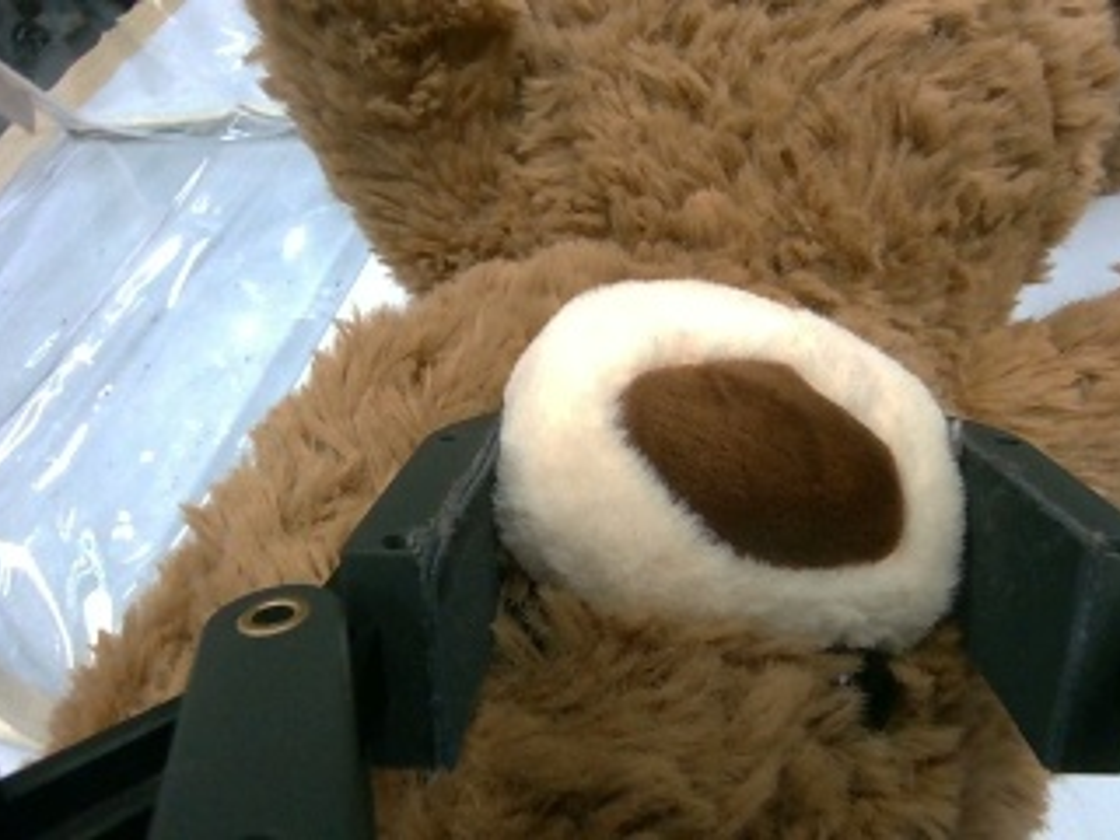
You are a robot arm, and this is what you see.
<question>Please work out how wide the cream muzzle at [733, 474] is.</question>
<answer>5.5 centimetres.</answer>
